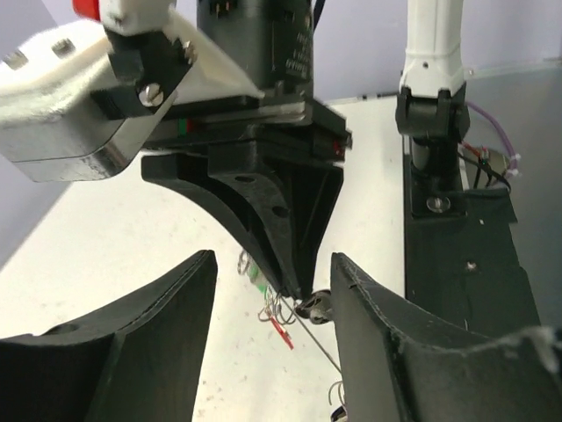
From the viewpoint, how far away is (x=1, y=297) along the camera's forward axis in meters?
0.637

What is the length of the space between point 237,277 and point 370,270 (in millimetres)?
183

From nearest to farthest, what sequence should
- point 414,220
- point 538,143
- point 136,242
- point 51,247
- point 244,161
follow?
point 244,161
point 414,220
point 538,143
point 136,242
point 51,247

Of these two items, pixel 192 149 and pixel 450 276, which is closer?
pixel 192 149

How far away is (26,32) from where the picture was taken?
0.801 m

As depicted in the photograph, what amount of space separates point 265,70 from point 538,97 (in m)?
0.668

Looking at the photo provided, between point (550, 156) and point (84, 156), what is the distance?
625 millimetres

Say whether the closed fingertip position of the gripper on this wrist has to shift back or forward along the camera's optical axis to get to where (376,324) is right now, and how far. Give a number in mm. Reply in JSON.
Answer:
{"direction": "back", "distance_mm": 71}

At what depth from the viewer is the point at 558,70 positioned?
26.55 inches

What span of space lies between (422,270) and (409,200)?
121mm

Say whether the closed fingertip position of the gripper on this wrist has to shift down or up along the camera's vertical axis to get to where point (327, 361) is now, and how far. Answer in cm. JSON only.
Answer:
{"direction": "down", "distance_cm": 14.8}

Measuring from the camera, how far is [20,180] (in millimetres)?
783

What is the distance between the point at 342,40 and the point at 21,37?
0.663 metres

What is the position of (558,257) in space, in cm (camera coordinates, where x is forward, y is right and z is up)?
(43.0, 32.1, -5.3)

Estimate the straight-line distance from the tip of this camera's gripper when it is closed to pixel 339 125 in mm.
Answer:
79

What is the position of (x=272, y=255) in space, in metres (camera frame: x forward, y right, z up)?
(0.206, -0.004, -0.024)

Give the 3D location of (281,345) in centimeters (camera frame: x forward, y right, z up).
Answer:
(44.5, 0.1, -15.8)

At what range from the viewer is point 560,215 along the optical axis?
0.466 meters

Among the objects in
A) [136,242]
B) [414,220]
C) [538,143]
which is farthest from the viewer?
[136,242]

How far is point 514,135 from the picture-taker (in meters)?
0.587

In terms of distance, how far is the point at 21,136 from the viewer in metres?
0.098

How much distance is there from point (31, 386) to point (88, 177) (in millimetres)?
70

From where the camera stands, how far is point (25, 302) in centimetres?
61.2

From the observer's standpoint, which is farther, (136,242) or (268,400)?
(136,242)

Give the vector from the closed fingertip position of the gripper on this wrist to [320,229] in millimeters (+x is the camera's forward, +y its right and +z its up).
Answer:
(65, 26, 9)

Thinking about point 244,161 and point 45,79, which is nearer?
point 45,79

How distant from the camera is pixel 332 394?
39.2cm
